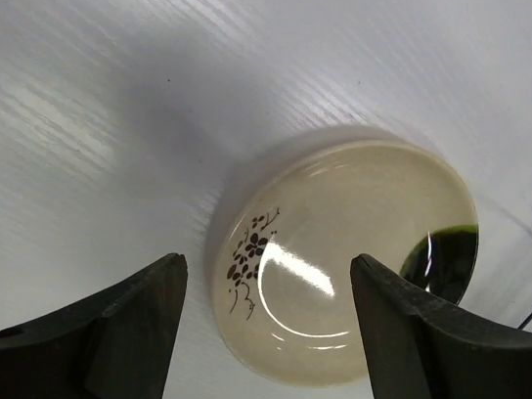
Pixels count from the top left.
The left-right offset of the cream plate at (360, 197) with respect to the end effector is 0.046 m right.
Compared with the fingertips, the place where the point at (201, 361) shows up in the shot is lower.
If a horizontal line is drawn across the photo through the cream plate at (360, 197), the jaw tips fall below it.
